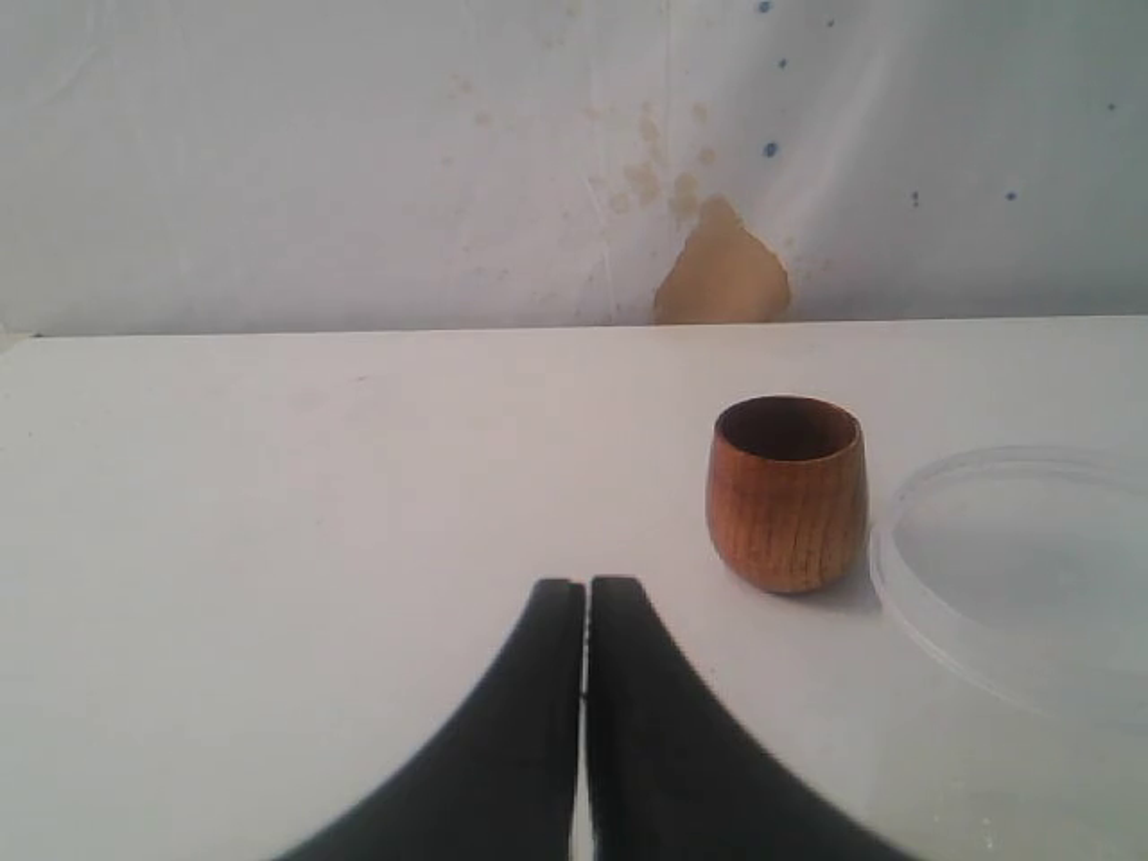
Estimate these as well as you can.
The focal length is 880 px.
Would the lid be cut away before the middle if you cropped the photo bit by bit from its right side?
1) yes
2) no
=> 1
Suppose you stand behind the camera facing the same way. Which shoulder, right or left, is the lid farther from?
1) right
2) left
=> 2
